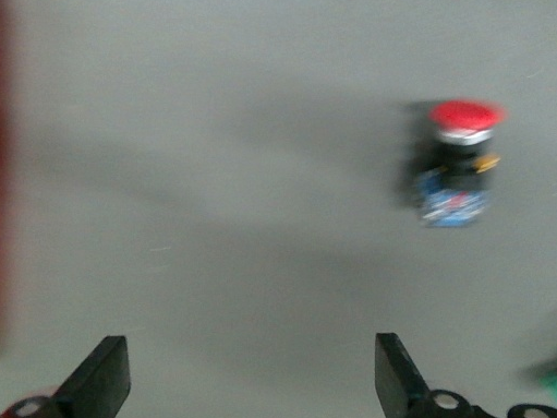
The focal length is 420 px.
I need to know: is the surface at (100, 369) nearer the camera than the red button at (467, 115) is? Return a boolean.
true
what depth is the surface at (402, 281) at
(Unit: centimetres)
about 33.7 centimetres
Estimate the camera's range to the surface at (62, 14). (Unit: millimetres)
about 250 millimetres
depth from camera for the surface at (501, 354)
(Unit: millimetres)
about 371 millimetres
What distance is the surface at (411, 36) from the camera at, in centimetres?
about 25.5 centimetres
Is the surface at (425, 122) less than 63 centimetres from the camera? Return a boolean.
true
